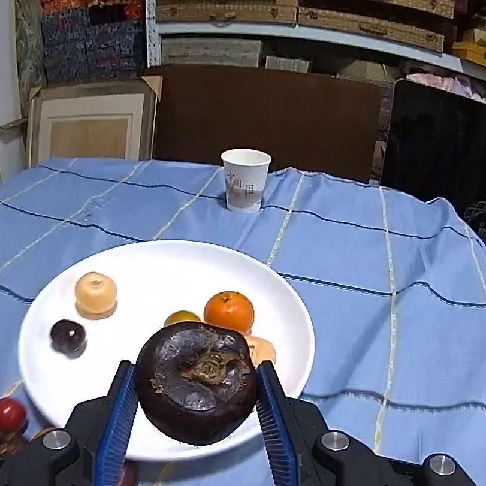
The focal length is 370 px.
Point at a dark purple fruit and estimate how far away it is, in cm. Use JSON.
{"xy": [194, 385], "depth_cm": 11.0}
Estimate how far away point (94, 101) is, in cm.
135.6
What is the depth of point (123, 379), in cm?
11.1
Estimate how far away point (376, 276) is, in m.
0.423
